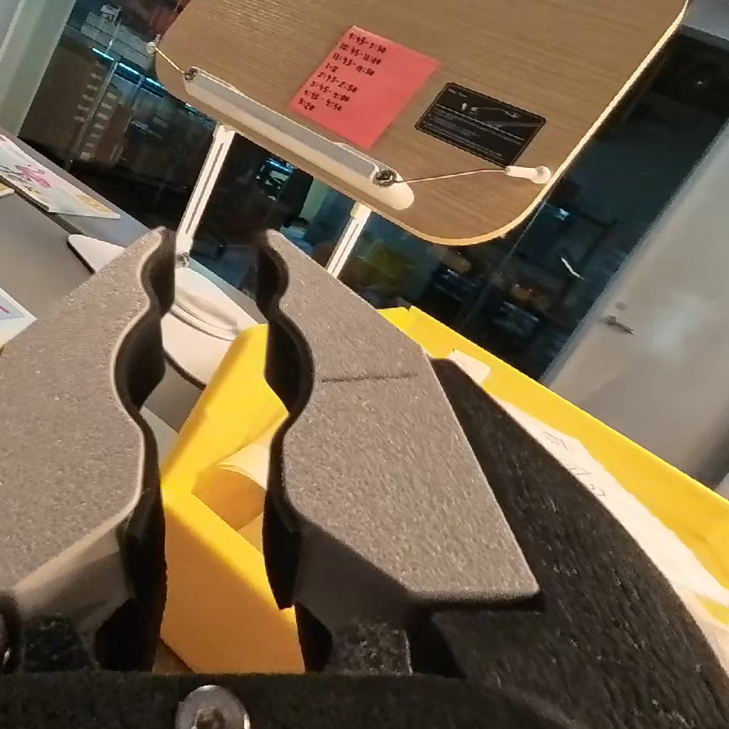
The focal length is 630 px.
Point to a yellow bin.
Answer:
[222, 516]

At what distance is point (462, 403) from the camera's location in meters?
0.094

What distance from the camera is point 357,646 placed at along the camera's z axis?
0.064 m

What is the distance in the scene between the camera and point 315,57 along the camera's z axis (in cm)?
45.4

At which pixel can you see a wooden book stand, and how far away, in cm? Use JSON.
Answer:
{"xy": [424, 64], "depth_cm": 43.4}

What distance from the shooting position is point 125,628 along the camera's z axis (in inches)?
7.27

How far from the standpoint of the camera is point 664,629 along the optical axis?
73 mm

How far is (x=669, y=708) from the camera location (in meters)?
0.067

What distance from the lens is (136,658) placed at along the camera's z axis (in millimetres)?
184
